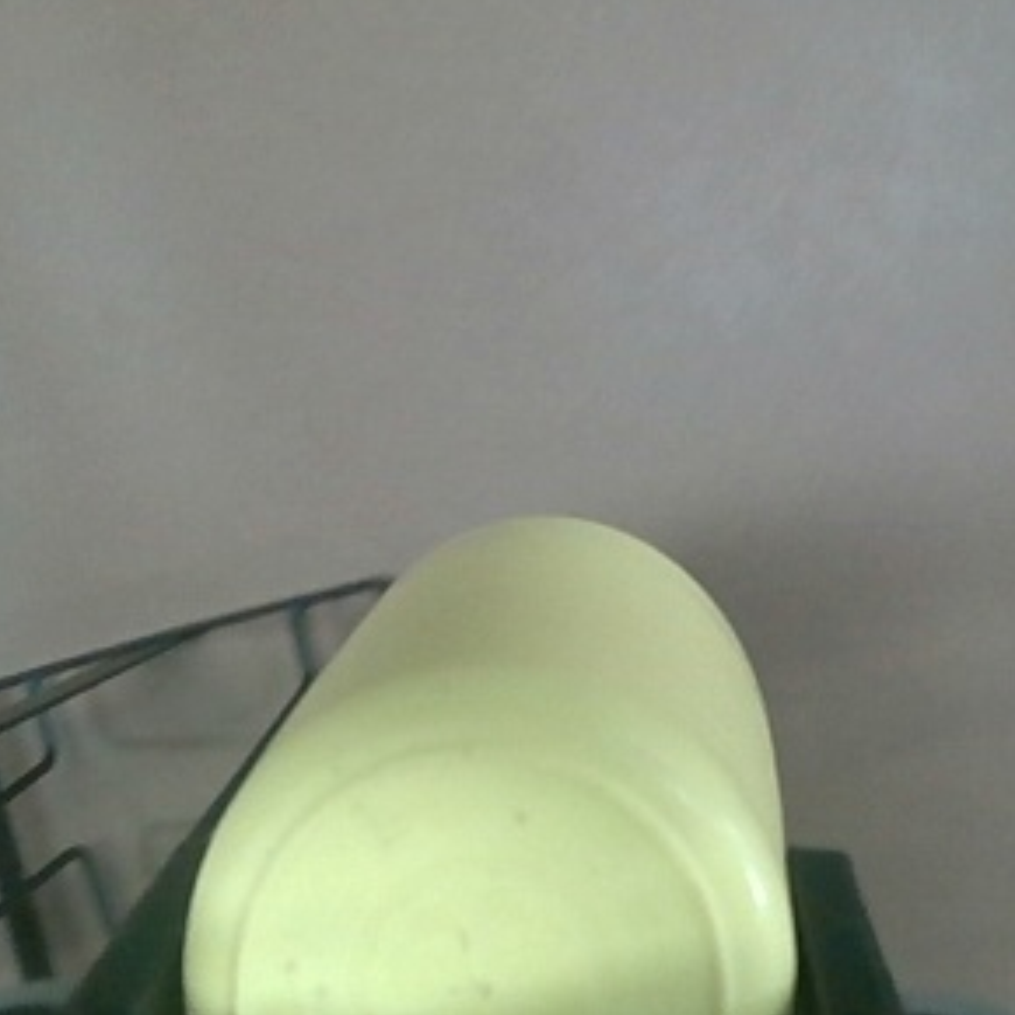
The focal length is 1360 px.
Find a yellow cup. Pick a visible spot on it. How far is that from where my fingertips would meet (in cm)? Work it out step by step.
Where the fingertips would meet: at (521, 911), depth: about 16.4 cm
Yellow cup: at (488, 953), depth: about 12.0 cm
Forward = object depth - fingertip depth = 12.0 - 16.4 = -4.4 cm
Right of the fingertips: about 0.0 cm
Down from the fingertips: about -1.2 cm
Total distance = sqrt(forward^2 + right^2 + down^2) = sqrt((-4.4)^2 + 0.0^2 + (-1.2)^2) = 4.6 cm
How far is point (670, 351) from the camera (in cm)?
36.2
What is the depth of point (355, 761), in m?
0.121
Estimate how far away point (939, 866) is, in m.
0.359
